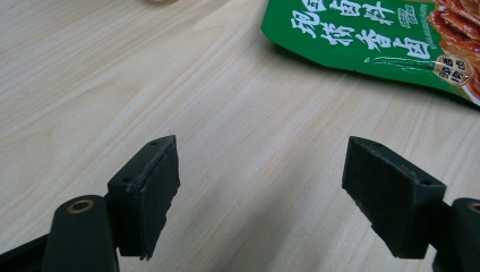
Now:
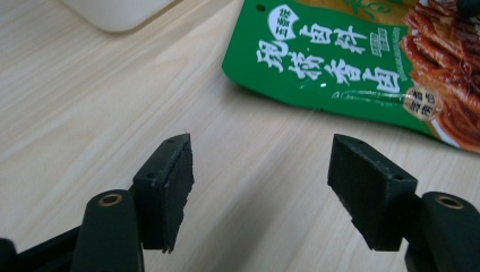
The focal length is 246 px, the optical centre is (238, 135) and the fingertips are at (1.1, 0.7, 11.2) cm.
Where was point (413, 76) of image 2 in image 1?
[443, 45]
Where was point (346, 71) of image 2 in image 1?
[377, 39]
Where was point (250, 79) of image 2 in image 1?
[287, 42]
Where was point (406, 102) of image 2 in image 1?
[437, 68]
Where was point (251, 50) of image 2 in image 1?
[286, 18]
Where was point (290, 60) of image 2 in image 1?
[322, 29]
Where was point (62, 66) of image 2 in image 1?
[108, 29]
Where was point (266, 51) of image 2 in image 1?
[300, 20]
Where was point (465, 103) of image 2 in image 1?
out of view
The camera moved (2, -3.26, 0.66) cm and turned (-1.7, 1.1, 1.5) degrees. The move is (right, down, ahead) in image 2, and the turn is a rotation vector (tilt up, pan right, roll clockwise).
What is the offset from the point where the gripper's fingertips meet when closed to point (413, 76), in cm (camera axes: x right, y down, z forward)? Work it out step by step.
In image 1: (443, 45)
Lens distortion: small
With the camera's turn undone = (443, 45) rotated by (1.7, -1.1, -1.5) degrees = (435, 33)
Shift in y = 33 - 76 = -43 px
Pixels from centre = 33 - 135 = -102 px
Depth = (focal length * move down - pixels from centre * move ahead) / shift = (246 * (-3.26) - (-102) * 0.66) / (-43) = (-801.96 - (-67.32)) / (-43) = -734.64 / (-43) = 17.1 cm
Right of the camera: about 12.3 cm
Down from the camera: about -4.2 cm
Offset = (right, down, depth) - fingertips = (12.3, -4.2, 17.1) - (1.1, 0.7, 11.2) = (11.2, -4.9, 5.9) cm
Between the fingers? no
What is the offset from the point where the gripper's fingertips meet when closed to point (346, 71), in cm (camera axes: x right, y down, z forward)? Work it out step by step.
In image 1: (377, 39)
Lens distortion: small
With the camera's turn undone = (377, 39) rotated by (1.7, -1.1, -1.5) degrees = (370, 28)
Shift in y = 28 - 71 = -43 px
Pixels from centre = 28 - 135 = -107 px
Depth = (focal length * move down - pixels from centre * move ahead) / shift = (246 * (-3.26) - (-107) * 0.66) / (-43) = (-801.96 - (-70.62)) / (-43) = -731.34 / (-43) = 17.0 cm
Right of the camera = (x - centre x) * depth / focal length = (346 - 238) * 17.0 / 246 = 7.5 cm
Down from the camera = (y - centre y) * depth / focal length = (71 - 135) * 17.0 / 246 = -4.4 cm
Offset = (right, down, depth) - fingertips = (7.5, -4.4, 17.0) - (1.1, 0.7, 11.2) = (6.4, -5.1, 5.8) cm
Between the fingers? no
